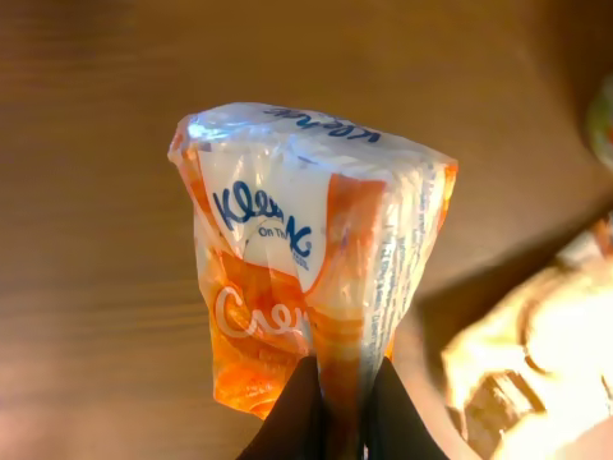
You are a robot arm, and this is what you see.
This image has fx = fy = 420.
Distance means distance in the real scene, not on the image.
direct distance point (55, 93)–point (571, 225) - 34.8 centimetres
point (571, 225) distance from viewpoint - 27.5 centimetres
camera-to-point (252, 258) distance - 10.2 centimetres
lens-to-point (220, 254) distance - 10.9 centimetres
Euclidean point (220, 254)–point (252, 258) - 1.1 centimetres
point (45, 95) depth from viewpoint - 26.4 centimetres
